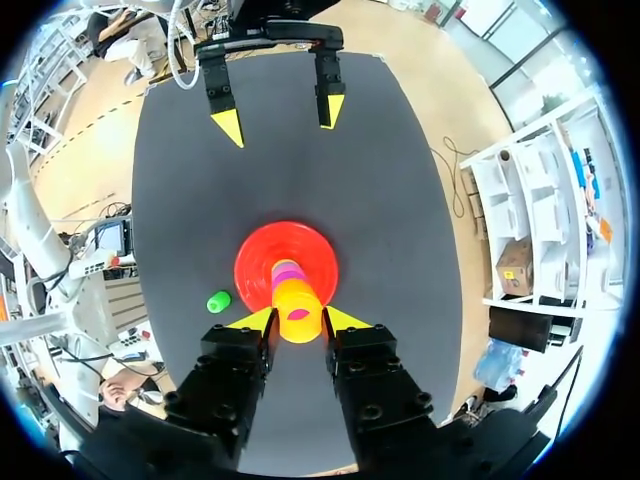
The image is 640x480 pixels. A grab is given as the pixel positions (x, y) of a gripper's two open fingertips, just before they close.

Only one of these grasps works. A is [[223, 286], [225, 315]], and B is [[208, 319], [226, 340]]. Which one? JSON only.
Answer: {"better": "A", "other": "misses"}

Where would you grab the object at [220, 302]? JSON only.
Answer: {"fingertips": [[211, 289], [229, 311]]}

